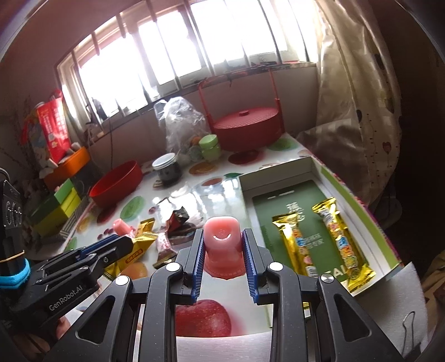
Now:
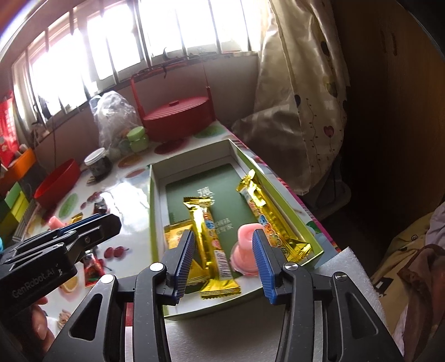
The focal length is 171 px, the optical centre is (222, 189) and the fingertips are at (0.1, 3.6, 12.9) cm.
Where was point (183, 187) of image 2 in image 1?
[271, 201]
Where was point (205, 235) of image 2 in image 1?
[297, 254]
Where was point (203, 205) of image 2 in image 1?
[292, 222]
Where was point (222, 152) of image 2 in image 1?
[304, 168]
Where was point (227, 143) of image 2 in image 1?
[310, 160]
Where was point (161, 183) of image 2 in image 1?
[247, 195]
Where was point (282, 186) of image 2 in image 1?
[360, 205]
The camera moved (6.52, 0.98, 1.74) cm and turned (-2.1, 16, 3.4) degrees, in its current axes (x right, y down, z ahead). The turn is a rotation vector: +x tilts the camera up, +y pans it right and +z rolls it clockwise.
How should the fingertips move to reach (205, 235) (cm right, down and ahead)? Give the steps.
In image 1: (297, 254)
Lens distortion: too large to triangulate
Estimated depth ≈ 17.1 cm
Right of the camera ≈ -1.7 cm
Down from the camera ≈ 4.8 cm
Offset = (right, down, depth) - fingertips = (-1.7, 4.8, 17.1) - (0.1, 3.6, 12.9) = (-1.8, 1.2, 4.2) cm
Would the fingertips close on that exact spot? no
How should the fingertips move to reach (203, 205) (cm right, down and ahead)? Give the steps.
In image 1: (292, 222)
Lens distortion: too large to triangulate
Estimated depth ≈ 21.3 cm
Right of the camera = (x - centre x) × depth / focal length = (203 - 222) × 21.3 / 171 = -2.4 cm
Down from the camera = (y - centre y) × depth / focal length = (205 - 189) × 21.3 / 171 = 2.0 cm
Offset = (right, down, depth) - fingertips = (-2.4, 2.0, 21.3) - (0.1, 3.6, 12.9) = (-2.5, -1.6, 8.4) cm
Would the fingertips close on that exact spot? no
